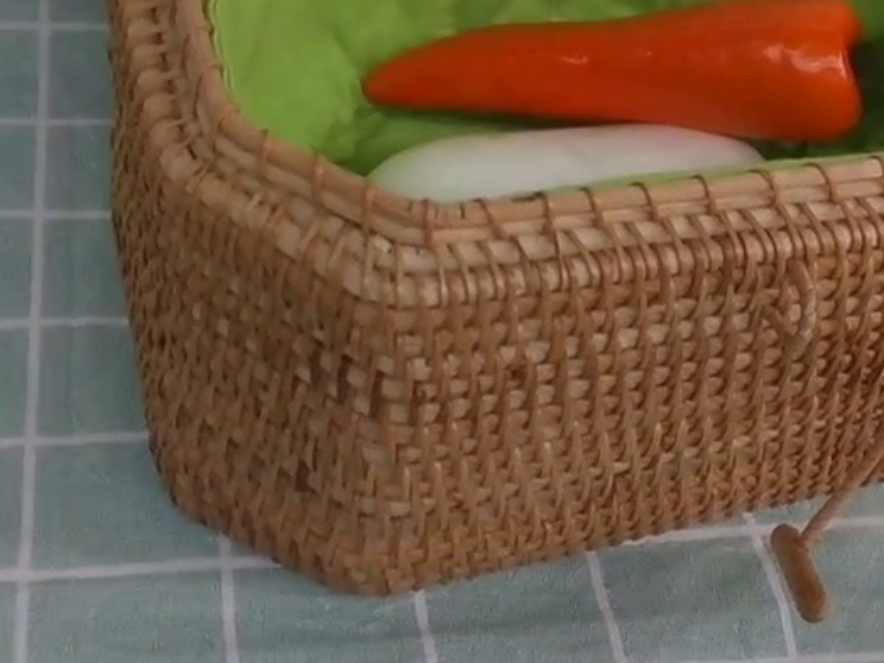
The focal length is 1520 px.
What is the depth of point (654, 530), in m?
0.413
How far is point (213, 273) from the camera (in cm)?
32.6
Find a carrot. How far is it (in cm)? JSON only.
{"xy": [737, 65], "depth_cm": 41.1}
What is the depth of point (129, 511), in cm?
39.2
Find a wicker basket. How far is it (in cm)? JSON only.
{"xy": [474, 389], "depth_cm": 33.3}
